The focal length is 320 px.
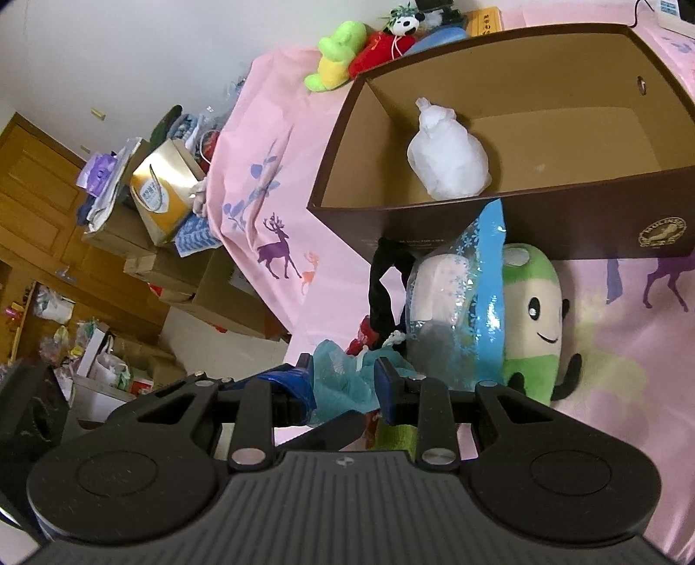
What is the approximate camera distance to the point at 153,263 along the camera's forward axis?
3.410 ft

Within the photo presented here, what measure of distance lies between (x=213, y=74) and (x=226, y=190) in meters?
0.522

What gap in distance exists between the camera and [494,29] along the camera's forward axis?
39.6cm

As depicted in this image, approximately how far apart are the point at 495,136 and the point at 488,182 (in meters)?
0.089

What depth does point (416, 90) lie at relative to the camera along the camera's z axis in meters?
0.332

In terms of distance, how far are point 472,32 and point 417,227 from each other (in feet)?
1.607

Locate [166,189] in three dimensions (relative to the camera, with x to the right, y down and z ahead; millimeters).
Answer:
(-465, -240, 720)

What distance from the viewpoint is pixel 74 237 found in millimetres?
1726

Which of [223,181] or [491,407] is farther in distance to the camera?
[223,181]

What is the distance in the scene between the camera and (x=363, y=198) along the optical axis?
0.325 m

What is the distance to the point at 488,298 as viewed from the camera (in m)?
0.162

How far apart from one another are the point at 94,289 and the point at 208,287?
1.493m

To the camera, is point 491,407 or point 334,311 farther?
point 334,311

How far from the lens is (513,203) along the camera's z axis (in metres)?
0.168

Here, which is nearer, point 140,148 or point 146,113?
point 140,148

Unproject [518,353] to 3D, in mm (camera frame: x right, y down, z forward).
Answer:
(102, 42, 169)

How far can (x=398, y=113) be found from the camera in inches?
14.64

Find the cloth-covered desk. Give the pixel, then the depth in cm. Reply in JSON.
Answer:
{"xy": [278, 174], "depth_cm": 56.8}
